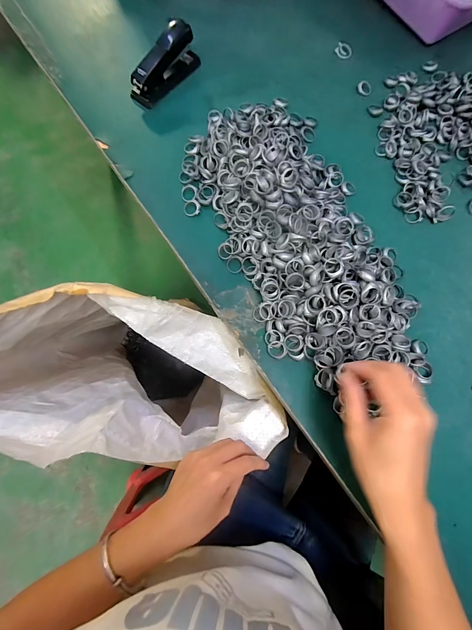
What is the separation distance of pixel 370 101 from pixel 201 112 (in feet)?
0.900

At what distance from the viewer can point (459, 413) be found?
356mm

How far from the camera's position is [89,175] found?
1.324m

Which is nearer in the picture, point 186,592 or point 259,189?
point 186,592

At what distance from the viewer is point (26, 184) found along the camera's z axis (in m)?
1.263

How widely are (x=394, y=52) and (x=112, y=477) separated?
1301 millimetres

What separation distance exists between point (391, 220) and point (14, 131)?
159.8 cm

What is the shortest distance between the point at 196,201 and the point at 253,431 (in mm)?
314

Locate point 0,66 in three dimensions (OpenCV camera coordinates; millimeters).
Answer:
(-1009, -1063, 1284)

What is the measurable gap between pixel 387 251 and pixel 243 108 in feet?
1.010

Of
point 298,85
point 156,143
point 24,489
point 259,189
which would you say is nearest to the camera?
point 259,189

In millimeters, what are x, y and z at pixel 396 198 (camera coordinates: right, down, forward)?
(234, -169, 436)

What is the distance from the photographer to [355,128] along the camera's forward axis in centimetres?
46.9

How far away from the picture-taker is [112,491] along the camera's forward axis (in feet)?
3.235

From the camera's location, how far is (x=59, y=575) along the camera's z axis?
30.6 centimetres

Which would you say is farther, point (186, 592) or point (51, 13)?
point (51, 13)

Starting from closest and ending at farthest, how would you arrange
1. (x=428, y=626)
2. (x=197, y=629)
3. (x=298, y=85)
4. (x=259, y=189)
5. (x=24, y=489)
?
1. (x=197, y=629)
2. (x=428, y=626)
3. (x=259, y=189)
4. (x=298, y=85)
5. (x=24, y=489)

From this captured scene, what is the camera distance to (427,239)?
41.8cm

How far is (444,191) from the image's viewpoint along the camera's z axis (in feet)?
1.380

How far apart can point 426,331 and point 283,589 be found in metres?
0.339

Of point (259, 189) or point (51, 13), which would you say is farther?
point (51, 13)

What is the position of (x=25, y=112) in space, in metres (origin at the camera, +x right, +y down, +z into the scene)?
(-0.895, -0.864, 1.277)

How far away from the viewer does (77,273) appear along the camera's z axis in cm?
120.5
